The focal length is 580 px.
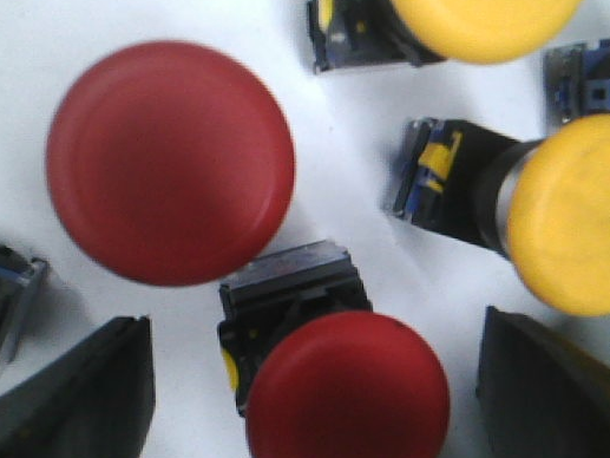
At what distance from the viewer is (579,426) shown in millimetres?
81

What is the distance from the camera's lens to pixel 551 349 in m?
0.094

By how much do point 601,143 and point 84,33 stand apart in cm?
12.7

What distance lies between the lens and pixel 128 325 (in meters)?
0.109

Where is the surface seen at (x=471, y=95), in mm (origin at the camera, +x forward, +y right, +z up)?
(179, 52, 42)

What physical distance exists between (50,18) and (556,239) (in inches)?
5.24

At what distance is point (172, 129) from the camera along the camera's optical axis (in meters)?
0.088

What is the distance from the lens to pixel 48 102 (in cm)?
15.5

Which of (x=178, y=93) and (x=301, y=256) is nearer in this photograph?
(x=178, y=93)

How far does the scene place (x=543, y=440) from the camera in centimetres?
9.2

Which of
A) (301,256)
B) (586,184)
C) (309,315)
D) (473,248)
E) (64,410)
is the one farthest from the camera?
(473,248)

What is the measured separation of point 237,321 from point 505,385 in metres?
0.062

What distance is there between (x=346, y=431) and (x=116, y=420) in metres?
0.039

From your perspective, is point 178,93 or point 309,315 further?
point 309,315

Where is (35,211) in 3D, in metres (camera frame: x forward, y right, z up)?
(0.159, -0.073, 0.005)

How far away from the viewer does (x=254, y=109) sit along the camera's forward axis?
3.56 inches

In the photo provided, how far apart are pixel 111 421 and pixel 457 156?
0.097 m

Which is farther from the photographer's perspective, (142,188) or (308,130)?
(308,130)

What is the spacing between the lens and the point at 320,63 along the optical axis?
15.1cm

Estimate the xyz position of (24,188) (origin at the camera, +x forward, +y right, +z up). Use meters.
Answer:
(0.158, -0.075, 0.011)

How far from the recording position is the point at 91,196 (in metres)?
0.088

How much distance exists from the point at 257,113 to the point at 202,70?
0.010 meters

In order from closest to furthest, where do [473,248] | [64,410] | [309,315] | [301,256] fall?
[64,410]
[309,315]
[301,256]
[473,248]
